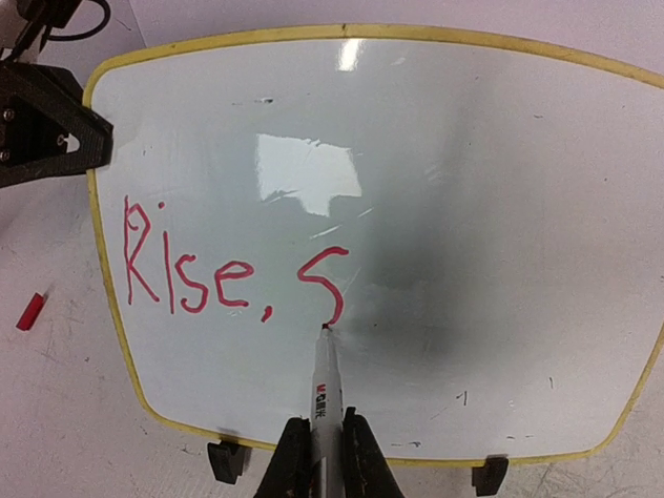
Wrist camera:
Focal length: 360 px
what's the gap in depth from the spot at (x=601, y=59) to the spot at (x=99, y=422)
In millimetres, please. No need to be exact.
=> 118
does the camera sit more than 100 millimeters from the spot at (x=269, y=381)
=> Yes.
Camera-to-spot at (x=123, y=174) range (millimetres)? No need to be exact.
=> 143
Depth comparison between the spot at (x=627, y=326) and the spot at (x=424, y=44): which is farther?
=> spot at (x=627, y=326)
